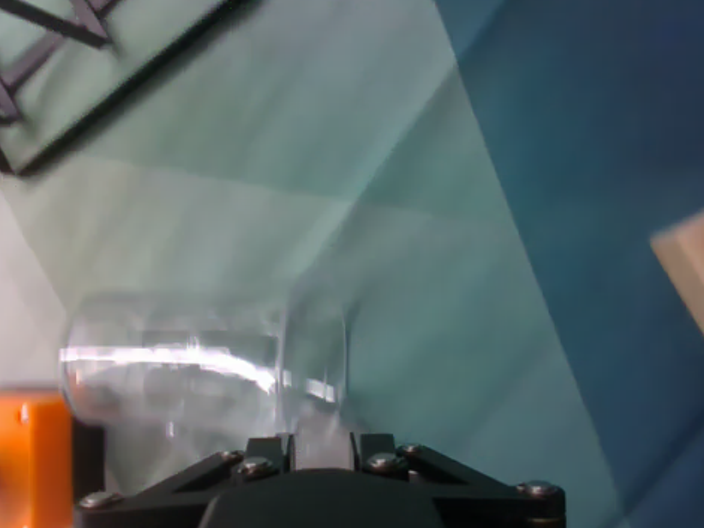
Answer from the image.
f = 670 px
How far does point <646, 476> lie from the point of view of this shot (centimetres)? Answer in a sentence. It's 33.7 centimeters away.
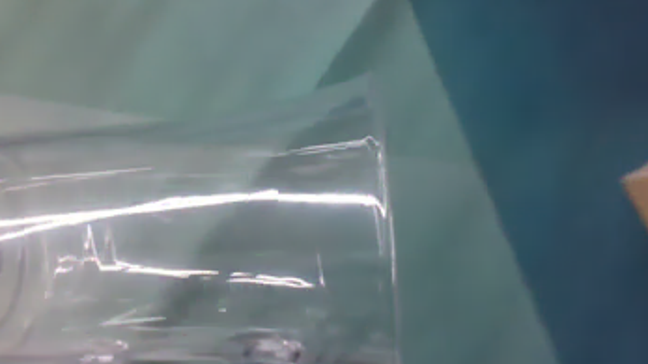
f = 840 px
How far does point <495, 105> lie from the point of view of this shot (centimetres)? Answer in a sentence. It's 36.7 centimeters away.
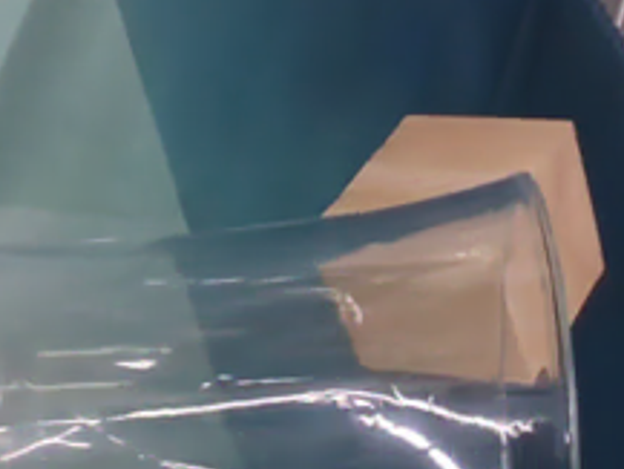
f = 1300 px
How far does point <519, 50> lie from the point of view of this shot (centimetres)? Answer in a sentence. It's 49.8 centimeters away.
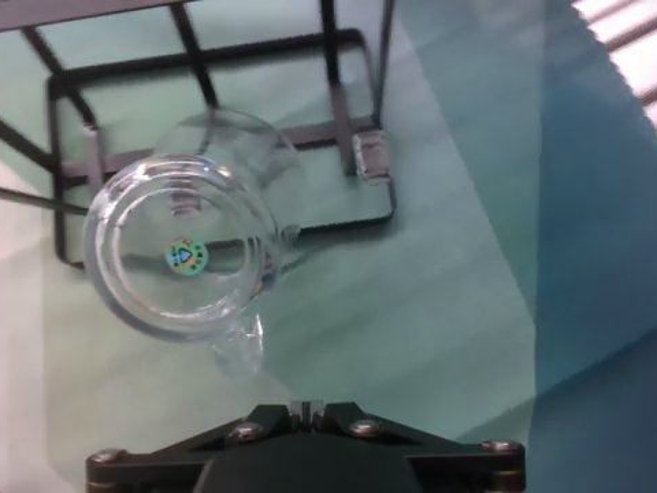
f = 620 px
How far does point <639, 212> lie from the point of view of this shot (centimetres)? Answer in a sentence. It's 36.8 centimeters away.
